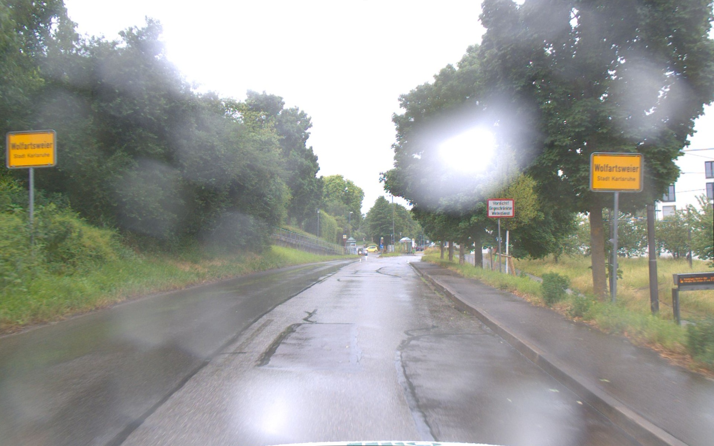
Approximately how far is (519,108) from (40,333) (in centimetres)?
1031

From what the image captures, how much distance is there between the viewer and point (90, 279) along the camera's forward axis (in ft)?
38.6

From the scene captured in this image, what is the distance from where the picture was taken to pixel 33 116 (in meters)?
15.8

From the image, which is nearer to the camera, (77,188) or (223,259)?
(77,188)

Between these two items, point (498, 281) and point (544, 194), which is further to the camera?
point (498, 281)

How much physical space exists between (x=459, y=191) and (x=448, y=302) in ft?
59.3

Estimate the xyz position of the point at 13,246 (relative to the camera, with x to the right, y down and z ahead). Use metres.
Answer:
(-6.27, 0.47, 10.77)

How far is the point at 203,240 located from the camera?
24094mm

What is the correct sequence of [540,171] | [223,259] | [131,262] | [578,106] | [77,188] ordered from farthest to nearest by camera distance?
[223,259], [77,188], [131,262], [540,171], [578,106]

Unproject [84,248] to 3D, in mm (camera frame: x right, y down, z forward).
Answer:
(-6231, 619, 13469)

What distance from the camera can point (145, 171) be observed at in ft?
56.3

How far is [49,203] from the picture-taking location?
47.4 feet

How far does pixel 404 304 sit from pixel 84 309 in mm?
5990

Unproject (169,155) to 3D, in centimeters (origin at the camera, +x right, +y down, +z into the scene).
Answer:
(-579, -182, 1794)

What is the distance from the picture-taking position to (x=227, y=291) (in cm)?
2095

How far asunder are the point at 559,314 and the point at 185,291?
9.21m

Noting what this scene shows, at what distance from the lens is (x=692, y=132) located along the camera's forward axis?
1338 centimetres

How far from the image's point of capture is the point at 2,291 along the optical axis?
9.01 meters

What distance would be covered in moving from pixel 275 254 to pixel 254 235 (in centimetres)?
444

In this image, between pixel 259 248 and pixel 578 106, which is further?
pixel 259 248

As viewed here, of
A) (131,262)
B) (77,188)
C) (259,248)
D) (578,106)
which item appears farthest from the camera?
(259,248)

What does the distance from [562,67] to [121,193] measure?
1124 cm

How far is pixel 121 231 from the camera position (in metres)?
17.0
